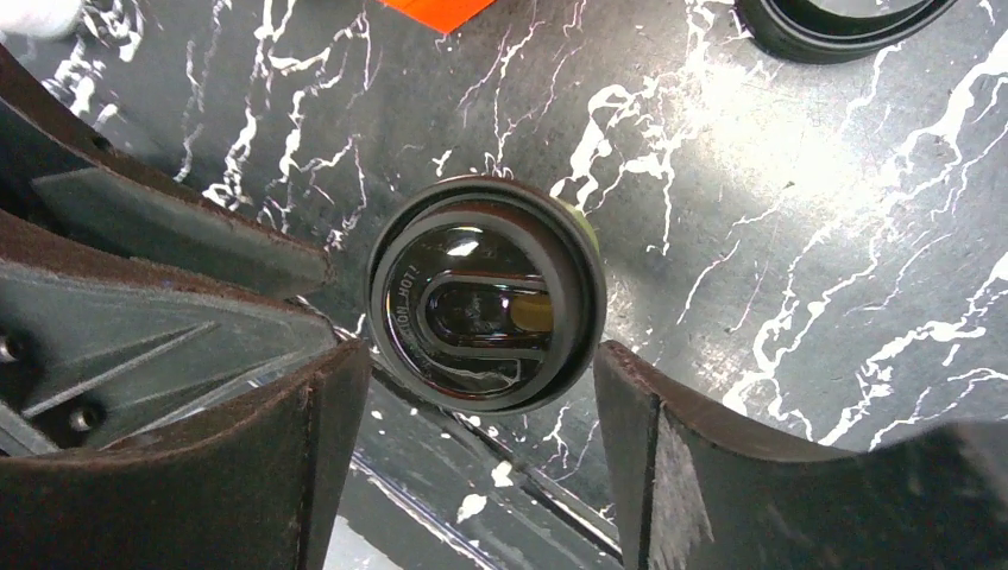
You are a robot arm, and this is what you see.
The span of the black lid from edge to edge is 3.1 inches.
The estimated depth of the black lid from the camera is 6.6 inches.
